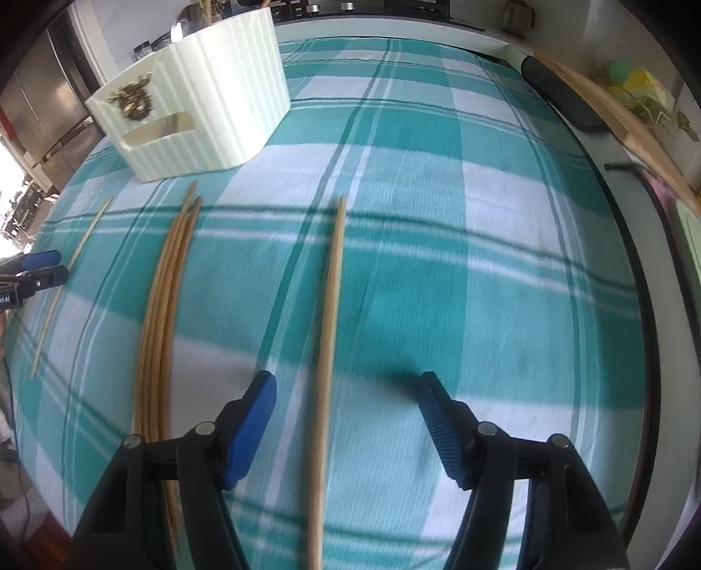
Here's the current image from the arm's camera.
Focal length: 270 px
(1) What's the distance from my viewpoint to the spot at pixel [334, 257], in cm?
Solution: 14.5
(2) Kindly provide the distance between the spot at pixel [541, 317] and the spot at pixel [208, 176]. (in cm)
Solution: 26.4
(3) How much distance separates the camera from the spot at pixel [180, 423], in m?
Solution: 0.116
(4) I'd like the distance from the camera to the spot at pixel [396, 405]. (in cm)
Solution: 11.6
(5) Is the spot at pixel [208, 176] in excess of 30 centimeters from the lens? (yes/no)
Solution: no
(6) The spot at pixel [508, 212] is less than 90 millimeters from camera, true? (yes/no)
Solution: no
